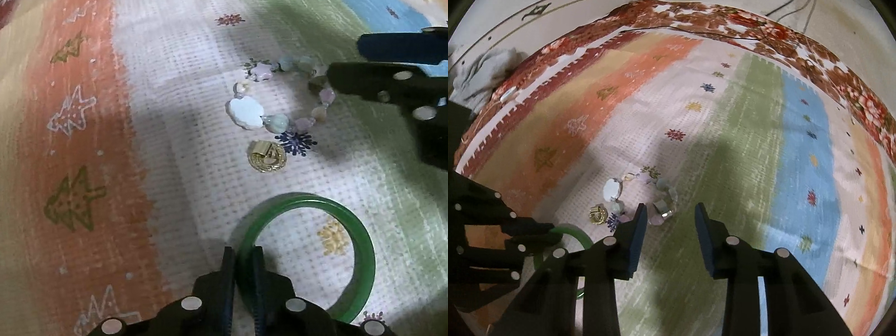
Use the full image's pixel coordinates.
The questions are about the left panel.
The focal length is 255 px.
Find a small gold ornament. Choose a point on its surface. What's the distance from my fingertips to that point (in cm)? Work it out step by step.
Where the fingertips would meet: pixel (240, 260), depth ~ 13.1 cm
Small gold ornament: pixel (267, 159), depth ~ 13.8 cm
Forward = object depth - fingertip depth = 13.8 - 13.1 = 0.7 cm
Right of the fingertips ~ 1.5 cm
Down from the fingertips ~ -5.4 cm
Straight-line distance = sqrt(forward**2 + right**2 + down**2) = sqrt(0.7**2 + 1.5**2 + (-5.4)**2) = 5.6 cm
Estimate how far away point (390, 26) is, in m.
0.189
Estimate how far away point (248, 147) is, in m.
0.139
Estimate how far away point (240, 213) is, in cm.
12.8
